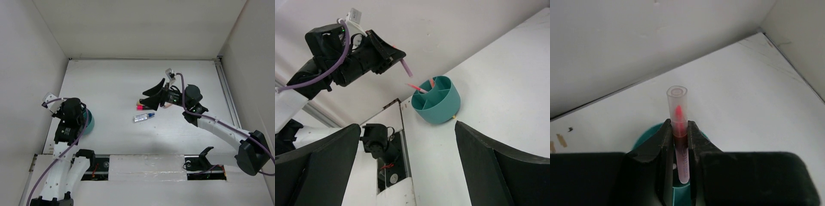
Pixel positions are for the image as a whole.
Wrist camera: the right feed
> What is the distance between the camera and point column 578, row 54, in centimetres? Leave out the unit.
28.1
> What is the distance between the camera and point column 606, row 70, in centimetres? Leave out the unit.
35.2
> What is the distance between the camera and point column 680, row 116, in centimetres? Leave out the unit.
11.2
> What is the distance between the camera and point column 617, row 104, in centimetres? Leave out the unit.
37.2
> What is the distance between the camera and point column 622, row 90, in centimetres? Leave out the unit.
39.1
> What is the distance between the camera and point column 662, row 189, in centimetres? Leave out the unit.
7.5
